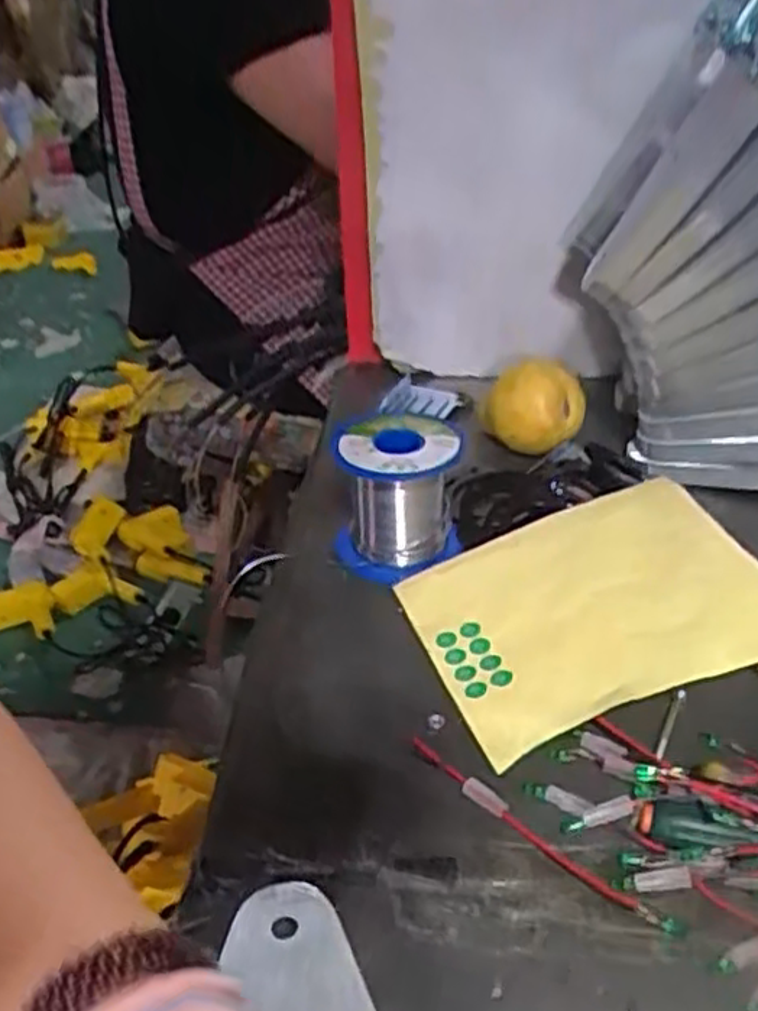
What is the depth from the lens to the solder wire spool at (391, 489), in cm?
45.6
